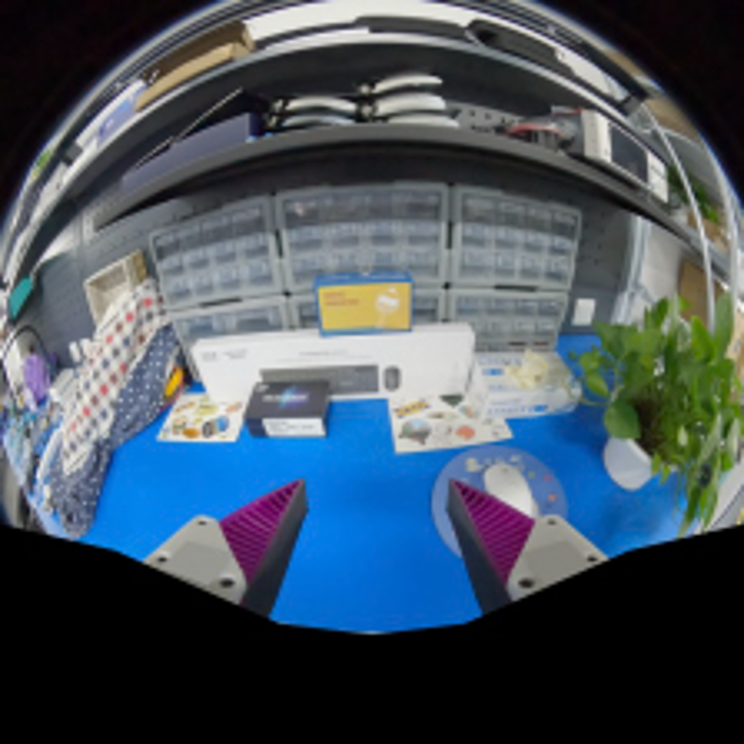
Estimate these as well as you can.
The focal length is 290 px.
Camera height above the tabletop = 37.7 cm
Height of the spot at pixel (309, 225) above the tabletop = 31.8 cm
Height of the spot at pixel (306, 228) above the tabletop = 31.3 cm
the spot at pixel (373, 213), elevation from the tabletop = 32.9 cm
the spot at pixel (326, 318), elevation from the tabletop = 17.6 cm
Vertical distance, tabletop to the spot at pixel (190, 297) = 21.9 cm
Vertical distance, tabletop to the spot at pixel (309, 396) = 5.4 cm
